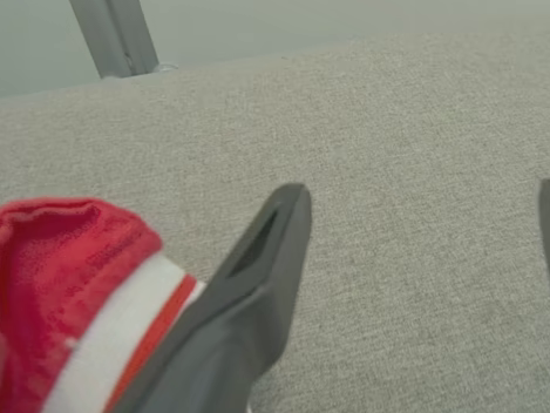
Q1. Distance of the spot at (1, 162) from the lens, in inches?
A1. Roughly 14.9 in

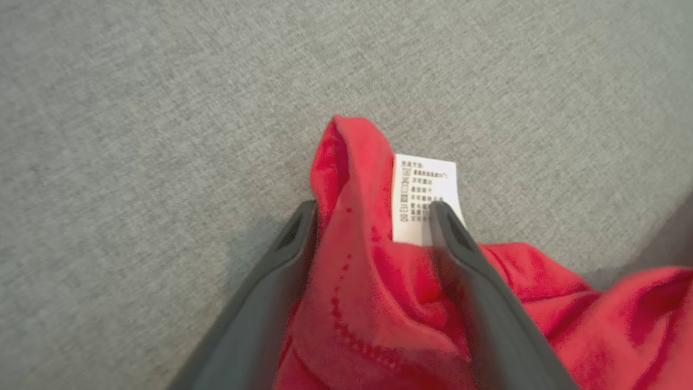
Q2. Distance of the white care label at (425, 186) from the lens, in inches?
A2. Roughly 4.2 in

